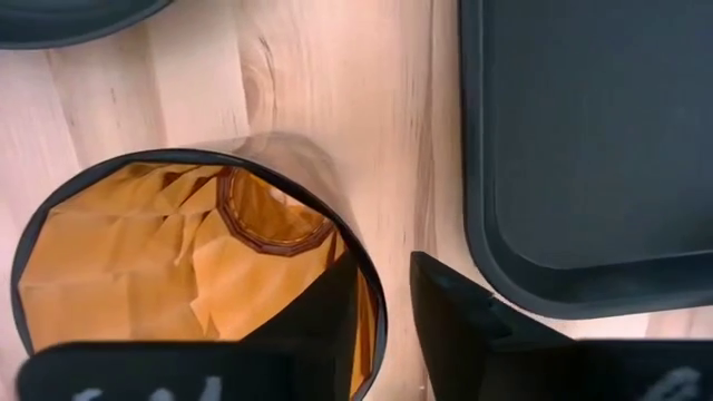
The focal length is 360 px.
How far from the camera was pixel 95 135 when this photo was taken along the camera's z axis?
0.178 metres

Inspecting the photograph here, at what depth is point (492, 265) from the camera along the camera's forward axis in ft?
0.622

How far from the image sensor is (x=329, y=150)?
0.603 ft

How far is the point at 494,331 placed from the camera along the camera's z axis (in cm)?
6.1

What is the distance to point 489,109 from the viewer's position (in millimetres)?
177

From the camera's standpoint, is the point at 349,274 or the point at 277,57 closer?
the point at 349,274

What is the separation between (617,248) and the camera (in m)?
0.203

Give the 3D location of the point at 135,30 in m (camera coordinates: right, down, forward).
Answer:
(-0.101, -0.079, 0.164)

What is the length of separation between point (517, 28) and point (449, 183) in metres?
0.079

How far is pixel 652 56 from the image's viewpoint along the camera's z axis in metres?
0.172

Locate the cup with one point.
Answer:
[167, 256]

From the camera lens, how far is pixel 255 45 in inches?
6.59

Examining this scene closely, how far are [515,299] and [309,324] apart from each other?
161 mm

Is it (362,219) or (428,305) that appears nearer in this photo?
(428,305)

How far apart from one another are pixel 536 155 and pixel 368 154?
87 millimetres

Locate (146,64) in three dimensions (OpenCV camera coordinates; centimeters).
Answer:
(-9.8, -6.5, 16.9)

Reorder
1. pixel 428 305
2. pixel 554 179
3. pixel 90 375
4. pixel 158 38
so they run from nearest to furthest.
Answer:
pixel 90 375 → pixel 428 305 → pixel 158 38 → pixel 554 179

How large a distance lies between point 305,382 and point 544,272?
19.6 centimetres
